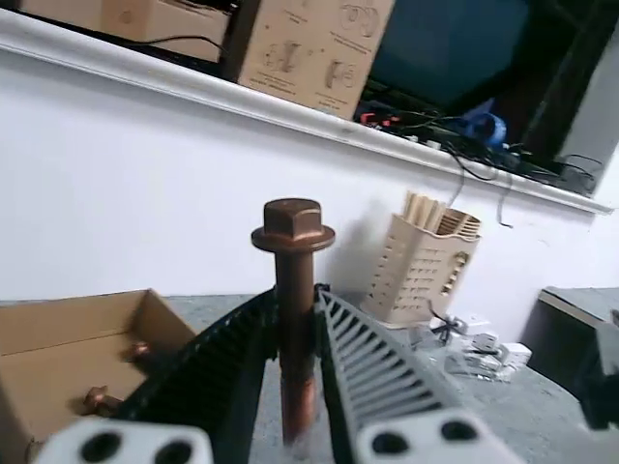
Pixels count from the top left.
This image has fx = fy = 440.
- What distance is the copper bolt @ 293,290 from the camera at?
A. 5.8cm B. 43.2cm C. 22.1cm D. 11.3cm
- D
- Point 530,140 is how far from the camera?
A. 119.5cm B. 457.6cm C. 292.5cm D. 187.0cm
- A
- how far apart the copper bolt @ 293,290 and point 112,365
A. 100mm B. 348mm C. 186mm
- B
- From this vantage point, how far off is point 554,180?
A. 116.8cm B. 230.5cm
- A
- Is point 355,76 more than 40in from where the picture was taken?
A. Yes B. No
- B
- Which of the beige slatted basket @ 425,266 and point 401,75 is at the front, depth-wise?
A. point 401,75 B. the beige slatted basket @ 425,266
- B
